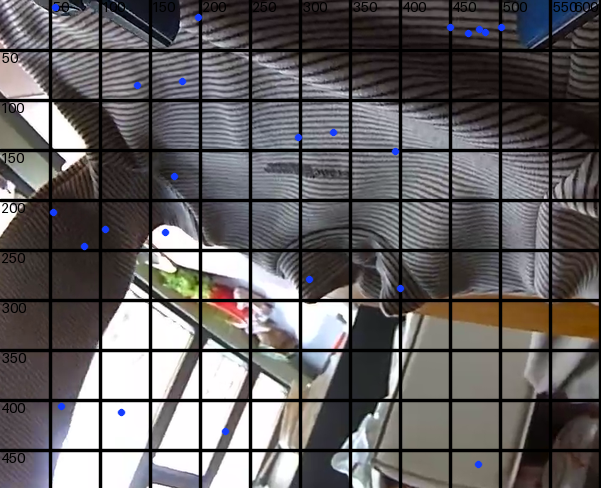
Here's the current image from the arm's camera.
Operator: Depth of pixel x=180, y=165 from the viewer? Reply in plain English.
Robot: The z-distance from the camera to pixel x=180, y=165 is 0.33 metres.
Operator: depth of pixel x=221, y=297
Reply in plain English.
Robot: From the viewpoint of this photo, pixel x=221, y=297 is 2.75 metres away.
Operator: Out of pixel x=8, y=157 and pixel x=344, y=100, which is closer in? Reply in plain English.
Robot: Out of pixel x=8, y=157 and pixel x=344, y=100, closest to the camera is pixel x=344, y=100.
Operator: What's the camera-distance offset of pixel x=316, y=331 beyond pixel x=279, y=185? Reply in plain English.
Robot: From the camera, pixel x=316, y=331 is more distant than pixel x=279, y=185 by 2.67 metres.
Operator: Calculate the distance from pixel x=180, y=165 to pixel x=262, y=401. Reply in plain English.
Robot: The segment joining pixel x=180, y=165 and pixel x=262, y=401 has a length of 3.82 metres.
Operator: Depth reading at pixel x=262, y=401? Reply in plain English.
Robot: Measured from the camera, pixel x=262, y=401 is 3.93 metres away.
